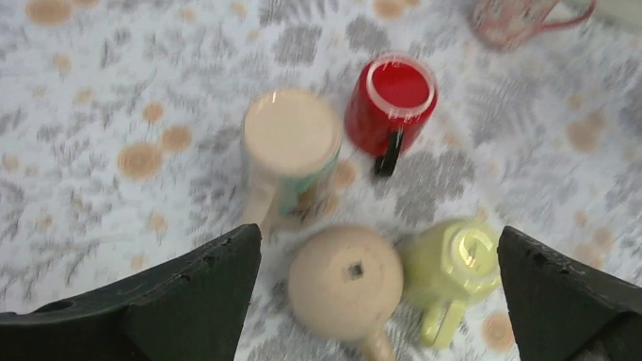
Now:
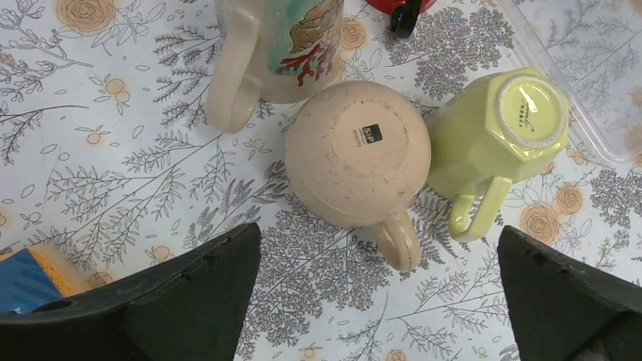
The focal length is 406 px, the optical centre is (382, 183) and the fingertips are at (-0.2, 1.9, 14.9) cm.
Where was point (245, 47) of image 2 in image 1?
[263, 206]
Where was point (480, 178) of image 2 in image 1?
[442, 300]
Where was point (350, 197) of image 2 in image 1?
[338, 319]
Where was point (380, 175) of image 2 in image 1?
[362, 302]
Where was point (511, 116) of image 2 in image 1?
[460, 258]
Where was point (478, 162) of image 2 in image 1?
[439, 289]
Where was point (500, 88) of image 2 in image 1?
[452, 236]
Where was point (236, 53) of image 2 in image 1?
[256, 209]
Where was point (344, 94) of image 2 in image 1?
[335, 240]
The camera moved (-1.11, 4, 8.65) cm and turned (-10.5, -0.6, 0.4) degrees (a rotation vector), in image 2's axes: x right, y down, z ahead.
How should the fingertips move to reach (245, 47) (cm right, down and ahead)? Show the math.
Match in image 1: (263, 206)
Lens distortion: small
With the camera's turn undone = (263, 206) rotated by (10.5, 0.6, -0.4) degrees = (267, 132)
Parallax in y = 132 − 47 = 85 px
Pixels from centre = 132 − 183 = -51 px
Depth = (focal length × move down − pixels from centre × move ahead) ÷ parallax = (406 × 4 − (-51) × 8.65) ÷ 85 = (1624 − (-441.15)) ÷ 85 = 2065.15 ÷ 85 = 24.3 cm
Right of the camera = (x − centre x) × depth ÷ focal length = (245 − 382) × 24.3 ÷ 406 = -8.2 cm
Down from the camera = (y − centre y) × depth ÷ focal length = (47 − 183) × 24.3 ÷ 406 = -8.1 cm
From the fingertips = (right, down, depth) − fingertips = (-8.2, -8.1, 24.3) − (-0.2, 1.9, 14.9) = (-8.0, -10.0, 9.4) cm
Would closing now pinch that exact spot? no
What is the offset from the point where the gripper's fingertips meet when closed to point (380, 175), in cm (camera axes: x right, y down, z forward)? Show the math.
Match in image 1: (362, 302)
Lens distortion: small
With the camera's turn undone = (362, 302) rotated by (10.5, 0.6, -0.4) degrees = (367, 225)
Parallax in y = 225 − 175 = 50 px
Pixels from centre = 225 − 183 = 42 px
Depth = (focal length × move down − pixels from centre × move ahead) ÷ parallax = (406 × 4 − 42 × 8.65) ÷ 50 = (1624 − 363.3) ÷ 50 = 1260.7 ÷ 50 = 25.2 cm
Right of the camera = (x − centre x) × depth ÷ focal length = (380 − 382) × 25.2 ÷ 406 = -0.1 cm
Down from the camera = (y − centre y) × depth ÷ focal length = (175 − 183) × 25.2 ÷ 406 = -0.5 cm
From the fingertips = (right, down, depth) − fingertips = (-0.1, -0.5, 25.2) − (-0.2, 1.9, 14.9) = (0.1, -2.4, 10.3) cm
Would closing now pinch that exact spot? no
